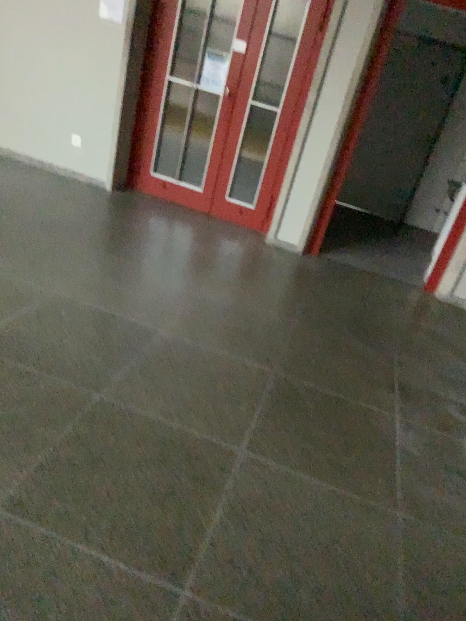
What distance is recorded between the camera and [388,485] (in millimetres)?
2215

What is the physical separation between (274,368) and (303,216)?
202 centimetres

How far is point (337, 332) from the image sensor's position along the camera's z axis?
341cm

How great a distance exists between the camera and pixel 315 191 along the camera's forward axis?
437 centimetres

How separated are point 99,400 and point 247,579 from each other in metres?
0.98

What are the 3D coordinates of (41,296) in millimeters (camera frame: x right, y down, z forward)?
(-1092, -45, 2936)

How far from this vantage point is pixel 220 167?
475 centimetres

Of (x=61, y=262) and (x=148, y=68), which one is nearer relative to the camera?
(x=61, y=262)

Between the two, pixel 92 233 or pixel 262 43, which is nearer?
pixel 92 233

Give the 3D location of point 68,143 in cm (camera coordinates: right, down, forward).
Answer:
(-154, -151, 482)

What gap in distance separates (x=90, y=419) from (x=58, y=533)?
1.84ft

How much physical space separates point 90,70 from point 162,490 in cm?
392

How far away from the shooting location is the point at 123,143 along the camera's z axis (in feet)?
15.4

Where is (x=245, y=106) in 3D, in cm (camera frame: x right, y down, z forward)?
(11, -173, 452)

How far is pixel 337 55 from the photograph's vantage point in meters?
3.93

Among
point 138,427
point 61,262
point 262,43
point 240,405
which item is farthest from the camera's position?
point 262,43

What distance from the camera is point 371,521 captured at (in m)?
2.00

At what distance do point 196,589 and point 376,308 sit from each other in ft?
9.16

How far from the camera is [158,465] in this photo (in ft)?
6.56

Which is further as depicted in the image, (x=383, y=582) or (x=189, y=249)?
(x=189, y=249)

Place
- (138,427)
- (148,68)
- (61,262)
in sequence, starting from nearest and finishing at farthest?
(138,427) < (61,262) < (148,68)

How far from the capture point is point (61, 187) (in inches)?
181

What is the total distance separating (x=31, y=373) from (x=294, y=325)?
1.68 meters
